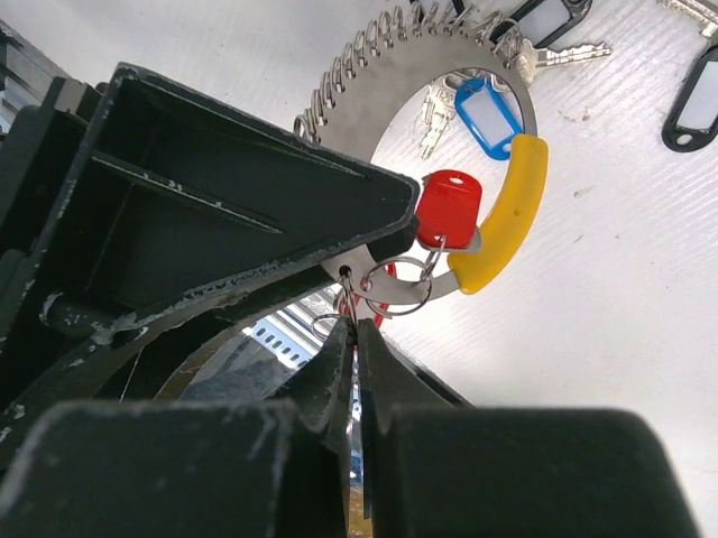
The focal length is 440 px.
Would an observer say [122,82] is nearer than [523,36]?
Yes

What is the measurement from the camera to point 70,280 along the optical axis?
109 mm

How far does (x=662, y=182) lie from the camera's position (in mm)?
226

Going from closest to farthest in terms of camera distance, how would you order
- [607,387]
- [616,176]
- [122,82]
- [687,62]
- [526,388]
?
[122,82] → [687,62] → [616,176] → [607,387] → [526,388]

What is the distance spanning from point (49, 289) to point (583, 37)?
0.23m

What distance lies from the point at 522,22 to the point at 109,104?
0.613 ft

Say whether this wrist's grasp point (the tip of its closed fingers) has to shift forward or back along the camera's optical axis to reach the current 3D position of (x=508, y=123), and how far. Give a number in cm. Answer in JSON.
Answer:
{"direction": "forward", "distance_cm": 8.3}

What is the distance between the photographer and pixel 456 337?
13.56 inches

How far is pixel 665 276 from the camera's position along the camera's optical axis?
10.08 inches

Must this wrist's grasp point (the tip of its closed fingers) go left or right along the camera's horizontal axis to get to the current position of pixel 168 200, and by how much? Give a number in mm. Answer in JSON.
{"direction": "left", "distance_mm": 50}

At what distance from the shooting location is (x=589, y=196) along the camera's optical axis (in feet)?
0.80

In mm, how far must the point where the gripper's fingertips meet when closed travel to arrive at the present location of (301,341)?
278

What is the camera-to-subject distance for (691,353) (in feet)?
0.93

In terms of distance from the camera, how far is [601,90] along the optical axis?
0.21 metres

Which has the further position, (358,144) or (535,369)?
(535,369)

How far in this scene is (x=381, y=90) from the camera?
15.5cm

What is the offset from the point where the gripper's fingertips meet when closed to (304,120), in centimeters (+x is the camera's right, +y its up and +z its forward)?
(-1.8, 7.1, 0.5)

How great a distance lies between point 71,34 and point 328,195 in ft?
0.95

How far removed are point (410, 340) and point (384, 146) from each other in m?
0.17

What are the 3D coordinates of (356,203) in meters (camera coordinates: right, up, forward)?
(-0.001, 0.018, 0.116)

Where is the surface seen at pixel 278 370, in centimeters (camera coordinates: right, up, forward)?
(-8.6, -10.4, 46.0)

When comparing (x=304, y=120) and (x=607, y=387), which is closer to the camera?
(x=304, y=120)

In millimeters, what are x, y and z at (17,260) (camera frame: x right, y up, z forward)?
(-81, 3, 102)

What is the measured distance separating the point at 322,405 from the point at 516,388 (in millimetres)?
321

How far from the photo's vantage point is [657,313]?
272 mm

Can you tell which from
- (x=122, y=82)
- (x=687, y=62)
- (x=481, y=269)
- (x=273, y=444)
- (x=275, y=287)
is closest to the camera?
(x=273, y=444)

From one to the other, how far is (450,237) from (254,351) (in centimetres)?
34.3
